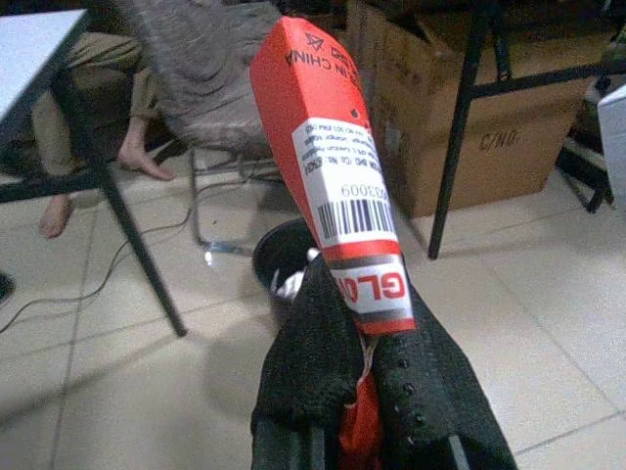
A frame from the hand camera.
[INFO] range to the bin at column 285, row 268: 36 inches
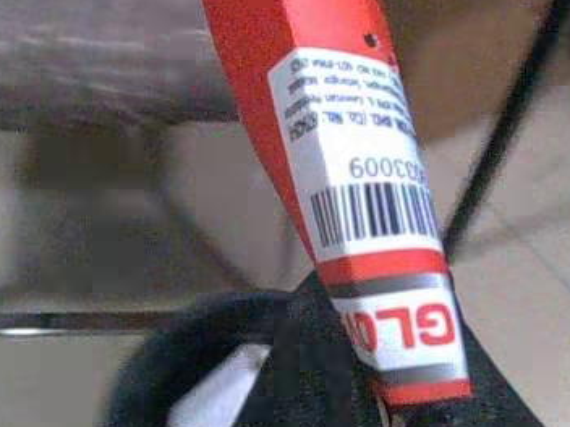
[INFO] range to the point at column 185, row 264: 33 inches
